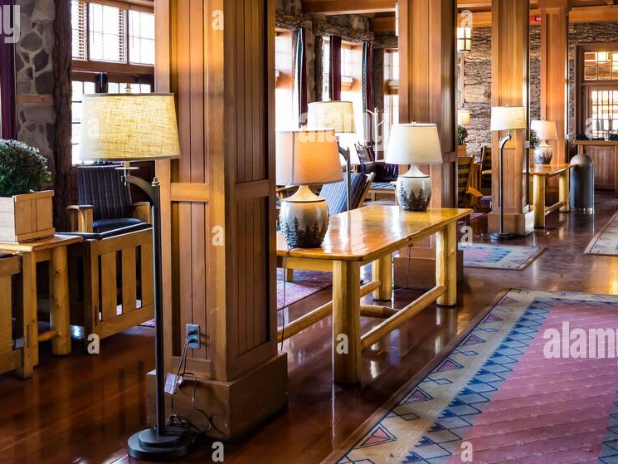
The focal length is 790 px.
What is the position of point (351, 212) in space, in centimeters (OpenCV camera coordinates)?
(31, -15, 586)

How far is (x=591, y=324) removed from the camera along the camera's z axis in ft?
17.7

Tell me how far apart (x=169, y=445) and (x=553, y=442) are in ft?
5.40

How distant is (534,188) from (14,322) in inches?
288

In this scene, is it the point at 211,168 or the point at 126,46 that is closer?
the point at 211,168

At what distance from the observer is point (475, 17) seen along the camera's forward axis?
15349 millimetres

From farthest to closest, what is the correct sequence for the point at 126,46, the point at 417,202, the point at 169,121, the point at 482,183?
the point at 482,183
the point at 126,46
the point at 417,202
the point at 169,121

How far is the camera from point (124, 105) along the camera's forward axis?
3.10 m

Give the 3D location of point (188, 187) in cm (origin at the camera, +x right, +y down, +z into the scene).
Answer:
(-54, -20, 360)

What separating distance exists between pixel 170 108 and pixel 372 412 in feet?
5.78

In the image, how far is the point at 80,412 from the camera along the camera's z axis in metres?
3.98

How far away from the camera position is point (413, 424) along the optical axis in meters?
3.72

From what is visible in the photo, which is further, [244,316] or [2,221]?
[2,221]

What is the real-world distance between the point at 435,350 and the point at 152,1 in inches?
275

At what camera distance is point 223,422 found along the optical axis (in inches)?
141

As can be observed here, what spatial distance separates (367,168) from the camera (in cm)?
1111

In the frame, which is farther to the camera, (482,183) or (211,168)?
(482,183)

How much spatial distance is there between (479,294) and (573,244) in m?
2.88

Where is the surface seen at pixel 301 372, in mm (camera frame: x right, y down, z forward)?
(-39, 789, 4578)

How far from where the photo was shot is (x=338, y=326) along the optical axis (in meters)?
4.34

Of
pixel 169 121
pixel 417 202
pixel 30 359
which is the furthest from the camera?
pixel 417 202

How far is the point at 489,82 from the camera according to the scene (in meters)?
17.0

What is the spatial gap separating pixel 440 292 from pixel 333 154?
6.38 ft
